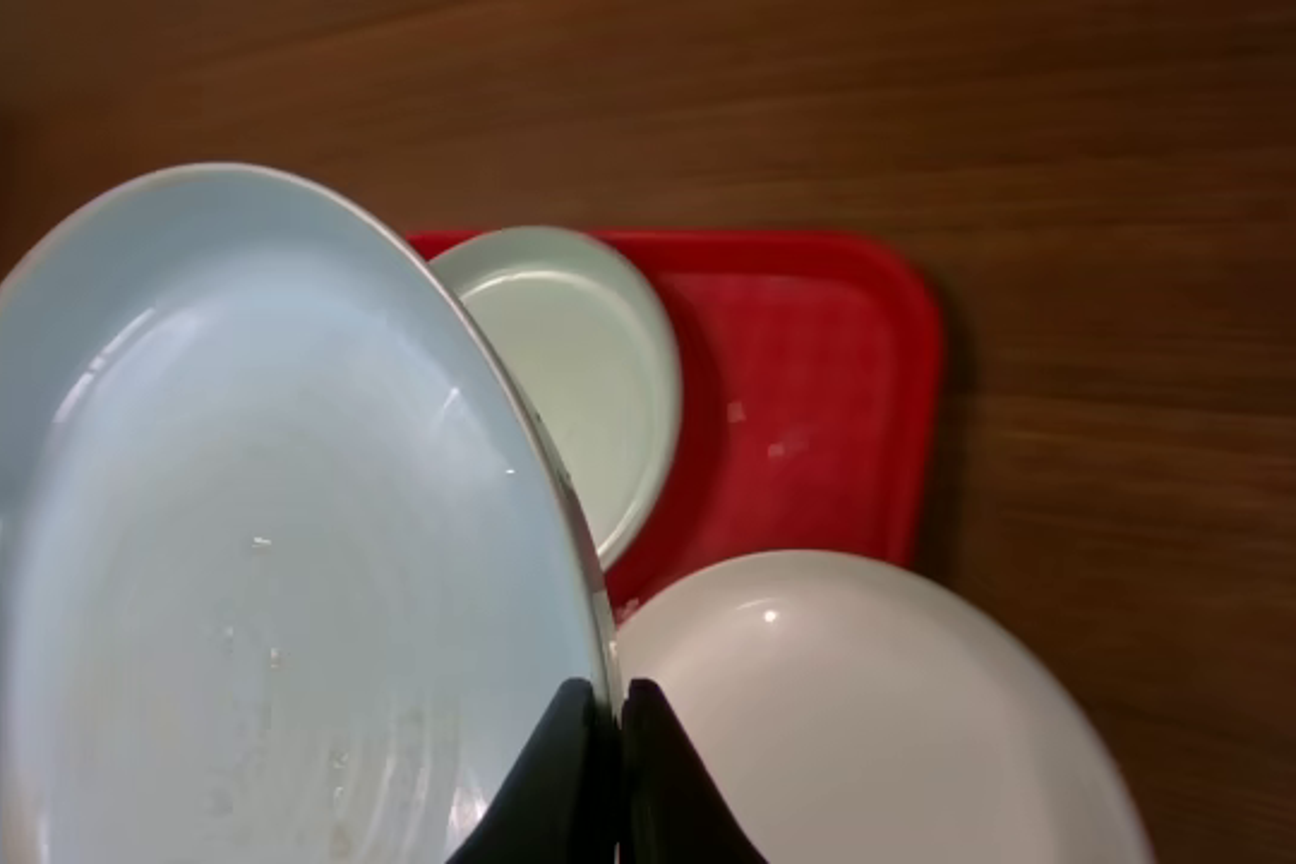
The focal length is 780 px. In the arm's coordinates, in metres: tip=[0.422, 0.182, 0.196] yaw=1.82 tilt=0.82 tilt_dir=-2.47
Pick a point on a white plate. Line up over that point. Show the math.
White plate: pixel (882, 723)
Spot straight below the gripper: (837, 691)
Error right in the image: about 0.013 m
Error up in the image: about -0.010 m
Image right, in the arm's axes = (cos(yaw), sin(yaw)) = (cos(1.82), sin(1.82)) = (-0.247, 0.969)
Image up, in the arm's axes = (-sin(yaw), cos(yaw)) = (-0.969, -0.247)
Move = error right * image right + error up * image up = 0.013 * (-0.247, 0.969) + (-0.010) * (-0.969, -0.247) = (0.006, 0.015) m
Goal = tip + move = (0.422, 0.182) + (0.006, 0.015) = (0.428, 0.197) m
Length of the move = sqrt(0.006^2 + 0.015^2) = 0.016 m
Lined up to begin with (within 0.02 m)? 0.016 < 0.02, so yes
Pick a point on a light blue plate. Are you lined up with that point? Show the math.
Light blue plate: pixel (236, 529)
Spot straight below the gripper: (837, 691)
Error right in the image: about -0.070 m
Error up in the image: about 0.027 m
Image right, in the arm's axes = (cos(yaw), sin(yaw)) = (cos(1.82), sin(1.82)) = (-0.247, 0.969)
Image up, in the arm's axes = (-sin(yaw), cos(yaw)) = (-0.969, -0.247)
Move = error right * image right + error up * image up = -0.070 * (-0.247, 0.969) + 0.027 * (-0.969, -0.247) = (-0.009, -0.074) m
Goal = tip + move = (0.422, 0.182) + (-0.009, -0.074) = (0.413, 0.108) m
Length of the move = sqrt((-0.009)^2 + (-0.074)^2) = 0.075 m
Lined up (within 0.02 m)? 0.075 >= 0.02, so no
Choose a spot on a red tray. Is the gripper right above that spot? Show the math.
Red tray: pixel (810, 361)
Spot straight below the gripper: (837, 691)
Error right in the image: about -0.004 m
Error up in the image: about 0.123 m
Image right, in the arm's axes = (cos(yaw), sin(yaw)) = (cos(1.82), sin(1.82)) = (-0.247, 0.969)
Image up, in the arm's axes = (-sin(yaw), cos(yaw)) = (-0.969, -0.247)
Move = error right * image right + error up * image up = -0.004 * (-0.247, 0.969) + 0.123 * (-0.969, -0.247) = (-0.118, -0.034) m
Goal = tip + move = (0.422, 0.182) + (-0.118, -0.034) = (0.304, 0.148) m
Length of the move = sqrt((-0.118)^2 + (-0.034)^2) = 0.123 m
Lined up (within 0.02 m)? 0.123 >= 0.02, so no
